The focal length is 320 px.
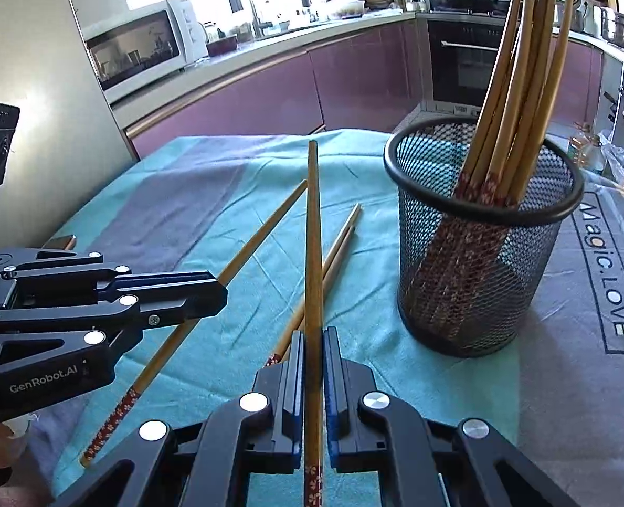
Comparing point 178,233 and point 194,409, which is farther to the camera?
point 178,233

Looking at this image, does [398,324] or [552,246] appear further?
[398,324]

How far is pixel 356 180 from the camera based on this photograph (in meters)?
0.28

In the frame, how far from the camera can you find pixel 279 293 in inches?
8.36

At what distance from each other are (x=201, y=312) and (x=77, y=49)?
1.877 feet

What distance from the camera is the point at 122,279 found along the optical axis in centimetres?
12.9

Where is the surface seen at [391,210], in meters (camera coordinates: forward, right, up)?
(0.252, 0.063, 0.035)

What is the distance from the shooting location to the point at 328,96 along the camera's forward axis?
1205 millimetres

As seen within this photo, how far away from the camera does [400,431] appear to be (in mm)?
66

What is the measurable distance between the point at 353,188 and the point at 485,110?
15.4 centimetres

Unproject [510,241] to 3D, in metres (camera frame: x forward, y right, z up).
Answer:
(0.101, 0.072, 0.005)

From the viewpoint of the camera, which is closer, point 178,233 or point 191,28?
point 178,233

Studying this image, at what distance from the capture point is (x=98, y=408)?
0.16 metres

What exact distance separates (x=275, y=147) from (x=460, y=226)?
299 mm

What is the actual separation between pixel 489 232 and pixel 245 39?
163.0cm

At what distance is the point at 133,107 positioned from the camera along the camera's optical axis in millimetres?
581

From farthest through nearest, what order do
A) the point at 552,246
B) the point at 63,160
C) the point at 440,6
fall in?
the point at 440,6 > the point at 63,160 > the point at 552,246

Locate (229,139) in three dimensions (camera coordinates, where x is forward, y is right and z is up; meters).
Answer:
(0.449, -0.122, 0.170)

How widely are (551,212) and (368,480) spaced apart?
133 millimetres

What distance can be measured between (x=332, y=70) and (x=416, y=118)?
4.009 feet

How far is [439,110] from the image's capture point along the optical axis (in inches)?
86.57

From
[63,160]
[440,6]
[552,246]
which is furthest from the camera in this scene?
[440,6]

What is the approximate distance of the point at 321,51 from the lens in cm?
108.0
